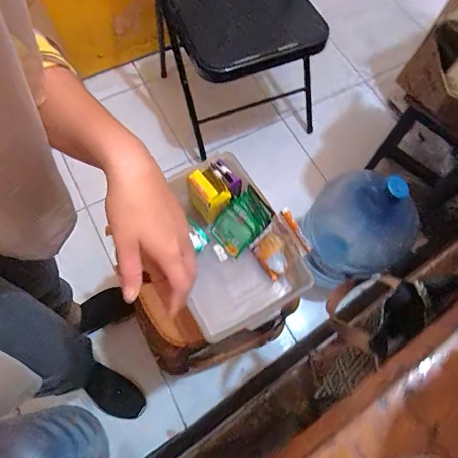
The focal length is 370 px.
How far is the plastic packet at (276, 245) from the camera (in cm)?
61.1
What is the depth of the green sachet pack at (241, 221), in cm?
63.7
